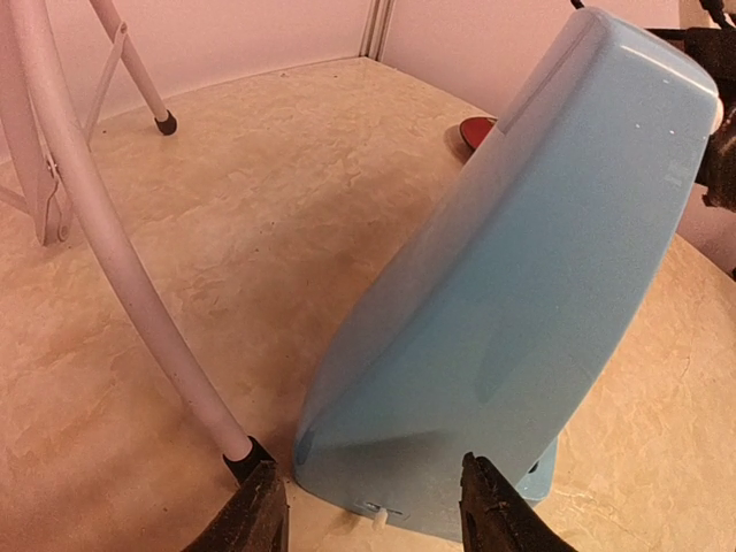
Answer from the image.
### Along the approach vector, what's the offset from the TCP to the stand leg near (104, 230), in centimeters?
4.1 cm

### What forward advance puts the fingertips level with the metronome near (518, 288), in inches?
0.3 in

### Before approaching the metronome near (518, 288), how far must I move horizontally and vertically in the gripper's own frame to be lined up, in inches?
1.1 in to the right; 2.0 in up

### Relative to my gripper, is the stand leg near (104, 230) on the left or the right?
Left

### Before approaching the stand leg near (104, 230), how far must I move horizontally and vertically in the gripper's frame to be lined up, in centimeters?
8.4 cm to the left; 5.3 cm up

